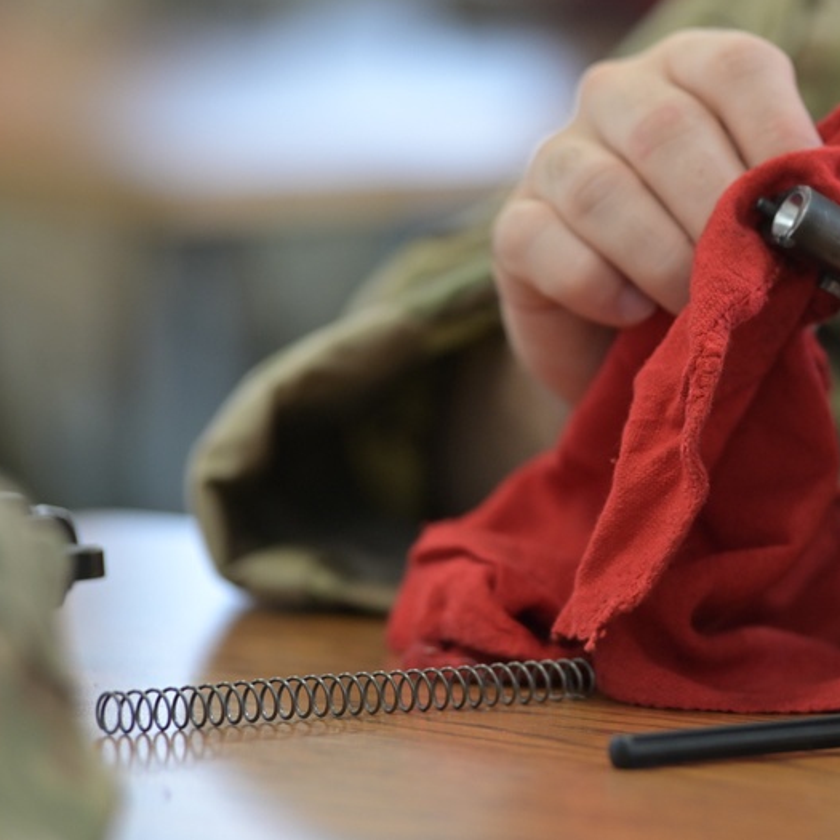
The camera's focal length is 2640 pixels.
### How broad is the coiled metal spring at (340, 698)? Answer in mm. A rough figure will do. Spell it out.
Eleven millimetres.

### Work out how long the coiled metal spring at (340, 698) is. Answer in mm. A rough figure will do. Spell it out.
One hundred twenty millimetres.

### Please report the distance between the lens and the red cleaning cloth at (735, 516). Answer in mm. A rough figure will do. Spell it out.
Six hundred seventy-three millimetres.

